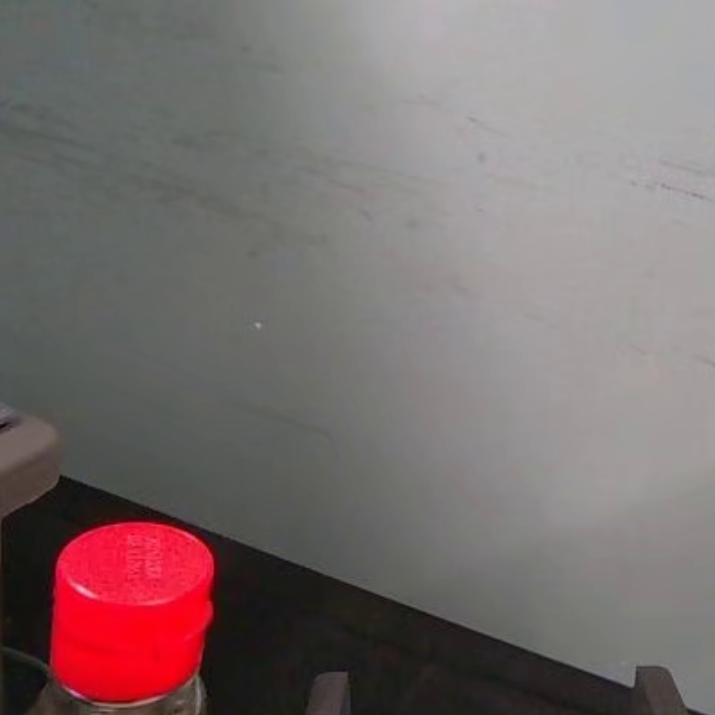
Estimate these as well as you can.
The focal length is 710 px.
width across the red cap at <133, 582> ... 0.03 m
